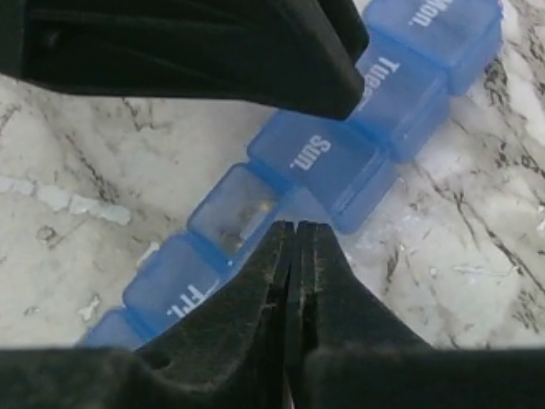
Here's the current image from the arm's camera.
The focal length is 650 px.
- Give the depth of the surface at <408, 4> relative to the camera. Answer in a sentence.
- The distance between the camera and the surface at <408, 4> comes out to 19.7cm.
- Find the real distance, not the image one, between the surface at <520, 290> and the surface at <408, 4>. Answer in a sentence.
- The segment joining the surface at <520, 290> and the surface at <408, 4> has a length of 9.5cm.
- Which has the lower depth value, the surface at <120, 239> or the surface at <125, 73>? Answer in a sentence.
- Measured from the camera, the closer of the surface at <120, 239> and the surface at <125, 73> is the surface at <125, 73>.
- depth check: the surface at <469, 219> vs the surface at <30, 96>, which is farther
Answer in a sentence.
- Between the surface at <30, 96> and the surface at <469, 219>, the one that lies farther from the camera is the surface at <30, 96>.
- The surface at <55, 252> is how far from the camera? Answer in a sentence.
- Looking through the camera, the surface at <55, 252> is about 22.6cm away.
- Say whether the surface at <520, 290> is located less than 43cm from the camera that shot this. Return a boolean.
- true
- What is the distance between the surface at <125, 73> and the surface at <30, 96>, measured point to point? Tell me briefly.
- Straight-line distance, the surface at <125, 73> to the surface at <30, 96>: 10.5cm.
